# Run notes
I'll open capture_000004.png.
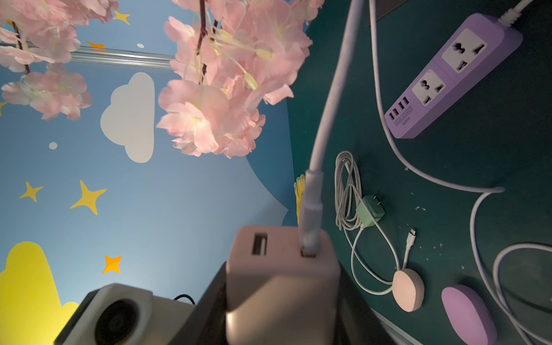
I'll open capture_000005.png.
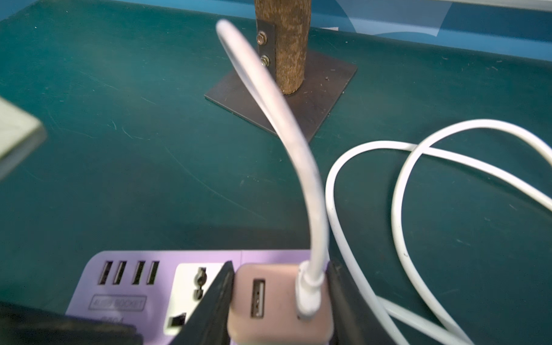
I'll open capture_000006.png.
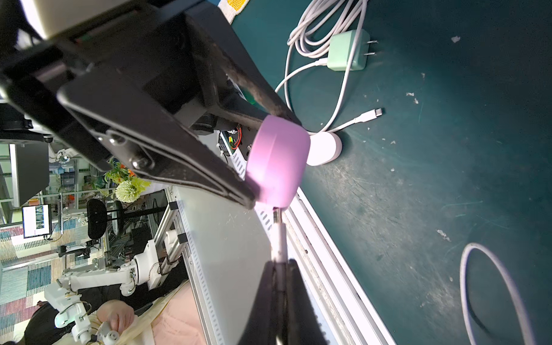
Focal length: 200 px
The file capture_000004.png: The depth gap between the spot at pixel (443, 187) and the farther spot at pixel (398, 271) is six centimetres.
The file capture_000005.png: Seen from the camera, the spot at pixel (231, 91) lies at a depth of twenty-five centimetres.
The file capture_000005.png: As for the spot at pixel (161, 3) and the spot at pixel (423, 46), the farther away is the spot at pixel (161, 3).
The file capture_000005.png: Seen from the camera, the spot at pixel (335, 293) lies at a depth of eight centimetres.
